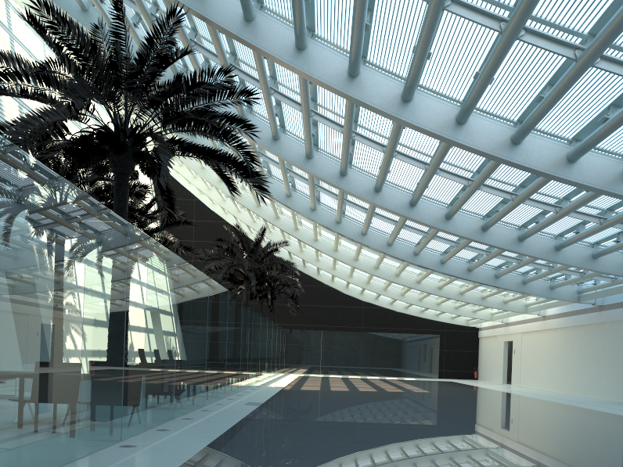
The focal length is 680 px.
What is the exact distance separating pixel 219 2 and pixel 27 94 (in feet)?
11.5

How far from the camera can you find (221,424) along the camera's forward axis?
1064cm

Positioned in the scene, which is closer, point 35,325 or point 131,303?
point 35,325

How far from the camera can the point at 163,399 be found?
33.1 ft

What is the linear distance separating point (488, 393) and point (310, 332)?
54.9 ft

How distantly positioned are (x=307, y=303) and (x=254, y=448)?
33921 mm

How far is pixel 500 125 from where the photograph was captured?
453 inches

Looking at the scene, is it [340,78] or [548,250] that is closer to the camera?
[340,78]

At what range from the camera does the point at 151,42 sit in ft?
40.0

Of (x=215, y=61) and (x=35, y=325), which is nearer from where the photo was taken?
(x=35, y=325)

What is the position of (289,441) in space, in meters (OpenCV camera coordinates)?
(-0.31, 2.77, 8.84)

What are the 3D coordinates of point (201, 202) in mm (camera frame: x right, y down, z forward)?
(-6738, -1820, 43158)

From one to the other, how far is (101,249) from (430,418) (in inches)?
323

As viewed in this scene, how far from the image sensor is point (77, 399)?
21.7ft

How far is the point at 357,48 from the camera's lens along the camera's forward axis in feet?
35.1

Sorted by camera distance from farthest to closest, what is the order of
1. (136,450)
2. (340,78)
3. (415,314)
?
(415,314)
(340,78)
(136,450)

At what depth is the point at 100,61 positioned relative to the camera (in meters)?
11.7

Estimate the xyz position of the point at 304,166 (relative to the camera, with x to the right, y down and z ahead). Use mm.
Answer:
(-160, -1641, 17736)

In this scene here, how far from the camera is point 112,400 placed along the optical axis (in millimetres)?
7679

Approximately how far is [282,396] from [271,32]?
10.3 m

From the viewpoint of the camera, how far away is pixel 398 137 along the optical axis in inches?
529

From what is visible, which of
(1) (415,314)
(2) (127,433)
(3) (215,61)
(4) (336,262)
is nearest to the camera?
(2) (127,433)

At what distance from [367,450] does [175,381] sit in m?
3.99
